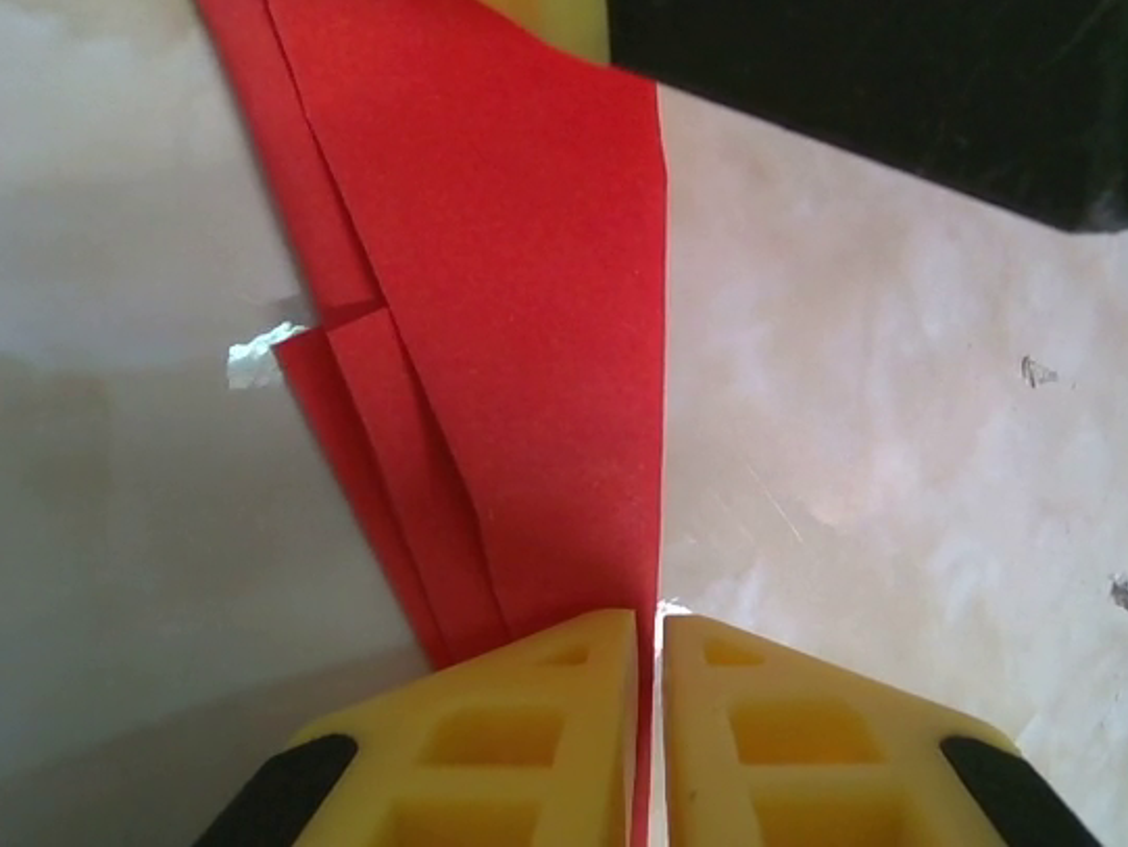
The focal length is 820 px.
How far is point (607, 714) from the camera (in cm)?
6.7
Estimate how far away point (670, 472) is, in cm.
10.1
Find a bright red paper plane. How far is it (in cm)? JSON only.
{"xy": [511, 240], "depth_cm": 8.7}
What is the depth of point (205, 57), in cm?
7.2
